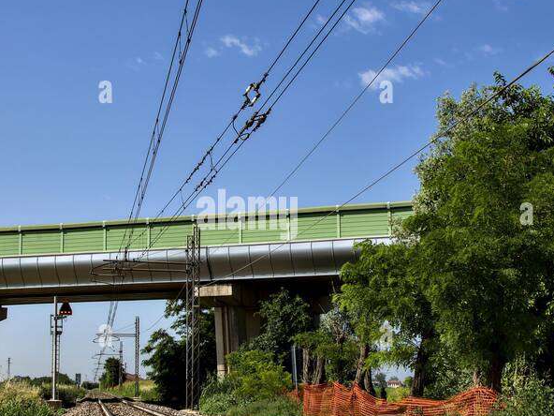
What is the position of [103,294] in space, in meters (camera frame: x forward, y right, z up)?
(53.39, -12.28, -6.14)

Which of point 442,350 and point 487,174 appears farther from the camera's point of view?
point 442,350

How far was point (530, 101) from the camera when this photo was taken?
25.0 m

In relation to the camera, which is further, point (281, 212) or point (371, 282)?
point (281, 212)

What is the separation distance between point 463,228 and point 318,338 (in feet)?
62.6

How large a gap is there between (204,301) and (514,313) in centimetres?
3201

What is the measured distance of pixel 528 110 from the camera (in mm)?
25159

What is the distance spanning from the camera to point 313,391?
29915 millimetres

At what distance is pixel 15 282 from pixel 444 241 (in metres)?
36.4

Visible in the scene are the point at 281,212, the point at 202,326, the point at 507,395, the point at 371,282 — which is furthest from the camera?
the point at 202,326

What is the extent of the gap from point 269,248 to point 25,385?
20.7 meters

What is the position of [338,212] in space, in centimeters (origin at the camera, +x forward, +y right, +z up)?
(4067, 322, -27)

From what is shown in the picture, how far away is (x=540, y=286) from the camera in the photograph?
643 inches

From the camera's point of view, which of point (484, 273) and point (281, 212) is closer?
point (484, 273)

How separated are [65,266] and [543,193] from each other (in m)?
34.9

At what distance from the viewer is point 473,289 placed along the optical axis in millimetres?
16040

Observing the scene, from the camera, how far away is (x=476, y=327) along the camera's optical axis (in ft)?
55.2

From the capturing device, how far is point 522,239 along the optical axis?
16.0 meters

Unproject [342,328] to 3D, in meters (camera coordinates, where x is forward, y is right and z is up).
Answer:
(37.22, 3.16, -5.90)

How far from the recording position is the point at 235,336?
4676 cm

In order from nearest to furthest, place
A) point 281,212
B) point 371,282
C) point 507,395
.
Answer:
point 507,395, point 371,282, point 281,212

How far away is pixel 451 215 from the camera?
17.0 metres

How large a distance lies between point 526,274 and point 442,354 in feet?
17.2
